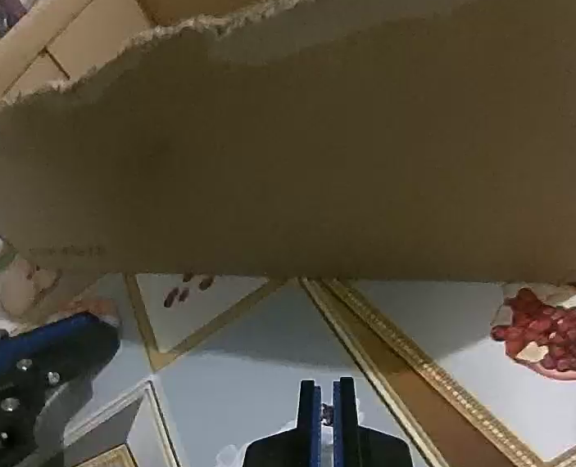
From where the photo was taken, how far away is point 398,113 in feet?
0.36

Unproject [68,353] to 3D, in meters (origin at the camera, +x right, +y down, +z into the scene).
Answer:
(-0.091, 0.047, 0.189)

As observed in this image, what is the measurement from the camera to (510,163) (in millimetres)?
110

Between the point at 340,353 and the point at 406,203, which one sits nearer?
the point at 406,203

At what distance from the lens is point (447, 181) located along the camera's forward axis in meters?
0.12

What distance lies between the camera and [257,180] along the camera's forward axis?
0.480 ft

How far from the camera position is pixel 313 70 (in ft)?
0.35

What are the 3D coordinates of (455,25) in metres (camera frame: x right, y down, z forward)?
(0.031, -0.040, 0.085)

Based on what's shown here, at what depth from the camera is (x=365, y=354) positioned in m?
0.16

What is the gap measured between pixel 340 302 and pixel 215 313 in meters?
0.05

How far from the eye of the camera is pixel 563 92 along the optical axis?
3.49 inches

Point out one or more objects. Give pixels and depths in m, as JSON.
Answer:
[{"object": "box", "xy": [320, 145], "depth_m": 0.126}]

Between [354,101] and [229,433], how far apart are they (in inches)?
4.60

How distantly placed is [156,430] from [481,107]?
6.18 inches

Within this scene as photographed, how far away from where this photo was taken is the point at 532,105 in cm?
9.4

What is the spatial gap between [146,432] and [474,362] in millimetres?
124

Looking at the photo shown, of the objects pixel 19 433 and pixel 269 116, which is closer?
pixel 269 116

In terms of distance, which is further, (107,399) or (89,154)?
(107,399)
